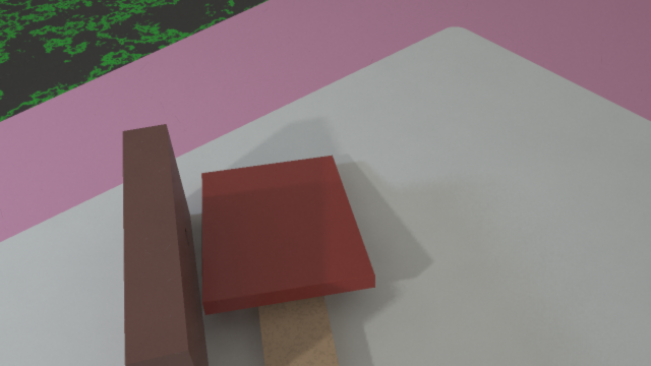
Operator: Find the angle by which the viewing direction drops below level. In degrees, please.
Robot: 44
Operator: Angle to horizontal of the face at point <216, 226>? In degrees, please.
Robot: 9
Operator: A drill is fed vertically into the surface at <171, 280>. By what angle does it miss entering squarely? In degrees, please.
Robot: 0
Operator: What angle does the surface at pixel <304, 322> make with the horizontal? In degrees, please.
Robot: 0
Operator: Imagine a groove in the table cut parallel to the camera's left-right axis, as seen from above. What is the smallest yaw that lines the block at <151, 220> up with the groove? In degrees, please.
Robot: 76
